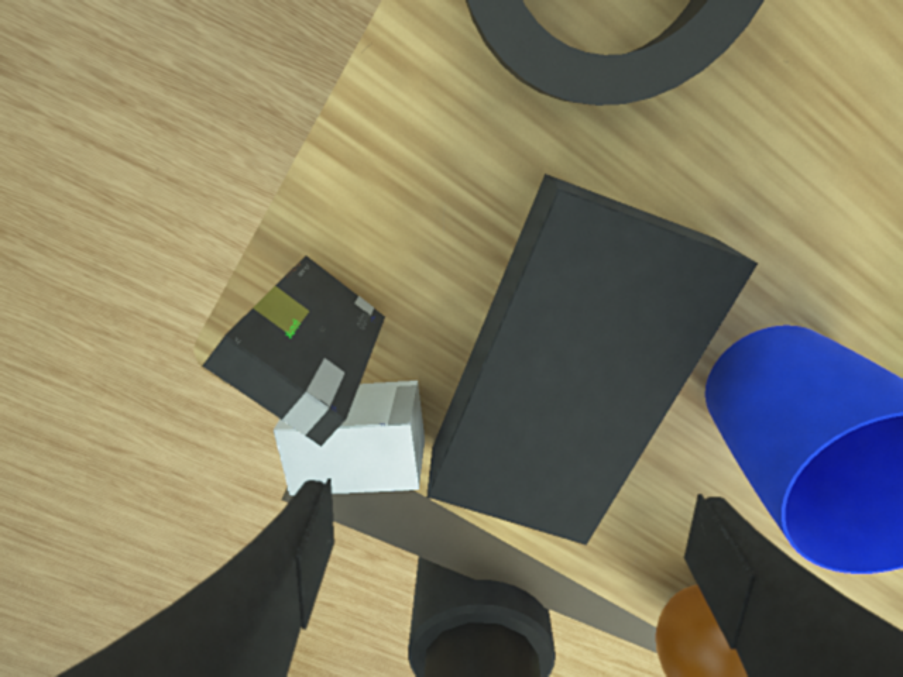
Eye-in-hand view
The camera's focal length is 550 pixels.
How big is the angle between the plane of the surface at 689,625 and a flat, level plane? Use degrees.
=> 83°
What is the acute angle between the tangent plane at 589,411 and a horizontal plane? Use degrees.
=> 0°
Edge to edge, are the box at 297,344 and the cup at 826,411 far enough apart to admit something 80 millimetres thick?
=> Yes
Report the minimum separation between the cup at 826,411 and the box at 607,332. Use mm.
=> 28 millimetres
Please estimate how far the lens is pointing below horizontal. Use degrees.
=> 66°
